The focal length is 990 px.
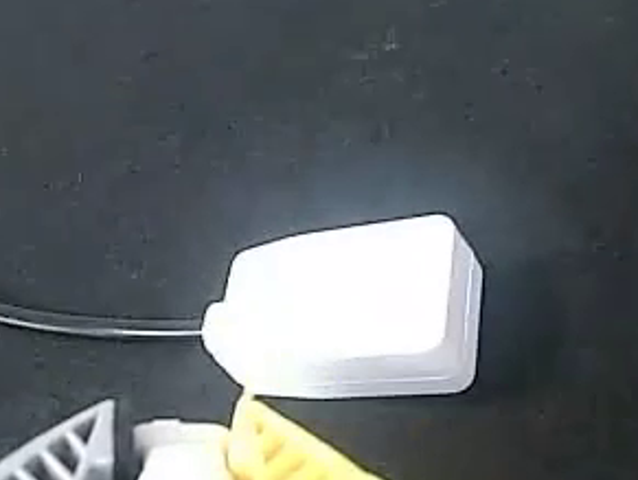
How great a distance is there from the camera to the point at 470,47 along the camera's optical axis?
0.808 feet

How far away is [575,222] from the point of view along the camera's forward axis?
21.4 cm

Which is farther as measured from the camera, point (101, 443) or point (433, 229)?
point (433, 229)

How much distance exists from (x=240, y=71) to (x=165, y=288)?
6.6cm

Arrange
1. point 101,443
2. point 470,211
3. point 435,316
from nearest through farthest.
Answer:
1. point 101,443
2. point 435,316
3. point 470,211

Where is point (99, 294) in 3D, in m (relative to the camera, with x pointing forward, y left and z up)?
(0.236, 0.053, -0.013)

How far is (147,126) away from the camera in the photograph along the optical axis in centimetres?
26.2

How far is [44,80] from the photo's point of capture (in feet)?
0.928

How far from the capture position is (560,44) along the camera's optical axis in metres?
0.239

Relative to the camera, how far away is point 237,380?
20.8 cm

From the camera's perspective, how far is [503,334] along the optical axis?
0.204 meters

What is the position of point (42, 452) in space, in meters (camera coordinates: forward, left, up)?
(0.110, 0.031, -0.024)

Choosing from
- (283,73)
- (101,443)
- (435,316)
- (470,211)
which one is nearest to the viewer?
(101,443)

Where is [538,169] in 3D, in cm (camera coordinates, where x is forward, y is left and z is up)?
(22.3, -4.6, 1.5)

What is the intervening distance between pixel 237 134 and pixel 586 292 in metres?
0.093

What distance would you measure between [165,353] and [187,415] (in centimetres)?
1.7

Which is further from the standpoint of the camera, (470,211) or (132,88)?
(132,88)

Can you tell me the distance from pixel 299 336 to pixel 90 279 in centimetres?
7.0

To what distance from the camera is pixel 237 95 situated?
258 millimetres

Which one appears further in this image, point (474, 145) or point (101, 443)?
point (474, 145)

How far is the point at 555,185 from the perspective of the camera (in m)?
0.220

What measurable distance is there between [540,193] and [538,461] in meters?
0.059
